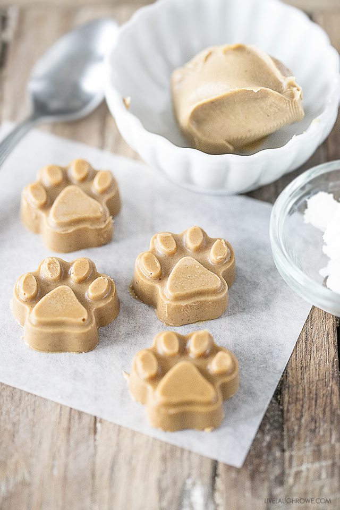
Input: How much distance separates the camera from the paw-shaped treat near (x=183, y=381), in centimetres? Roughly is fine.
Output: roughly 33 cm
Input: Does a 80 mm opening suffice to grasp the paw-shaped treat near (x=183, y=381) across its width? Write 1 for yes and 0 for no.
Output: 1
